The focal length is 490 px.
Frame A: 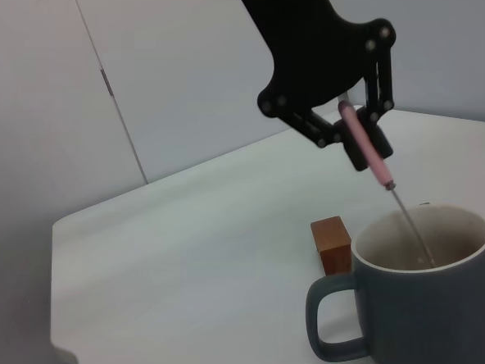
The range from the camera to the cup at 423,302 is 278 mm.
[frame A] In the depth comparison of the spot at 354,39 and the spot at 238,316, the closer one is the spot at 354,39.
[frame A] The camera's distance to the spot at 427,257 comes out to 335 mm.
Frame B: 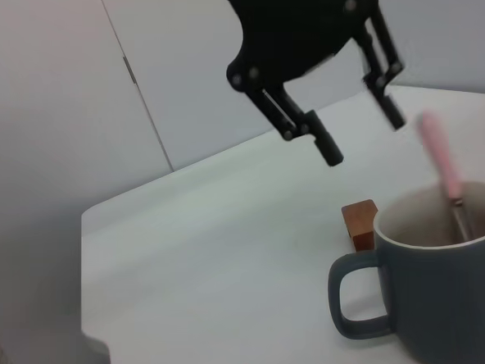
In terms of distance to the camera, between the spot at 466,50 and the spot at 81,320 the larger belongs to the spot at 466,50.
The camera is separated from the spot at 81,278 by 583 mm.
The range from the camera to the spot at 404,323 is 302 mm.
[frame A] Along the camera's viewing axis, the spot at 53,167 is 820 mm out.
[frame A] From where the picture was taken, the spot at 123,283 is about 553 mm away.
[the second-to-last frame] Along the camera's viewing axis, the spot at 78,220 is 807 mm out.
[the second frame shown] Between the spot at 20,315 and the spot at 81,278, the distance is 359 mm.
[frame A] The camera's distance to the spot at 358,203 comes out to 568 mm.
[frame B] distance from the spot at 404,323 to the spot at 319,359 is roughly 70 mm
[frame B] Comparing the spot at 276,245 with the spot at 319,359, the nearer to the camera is the spot at 319,359.
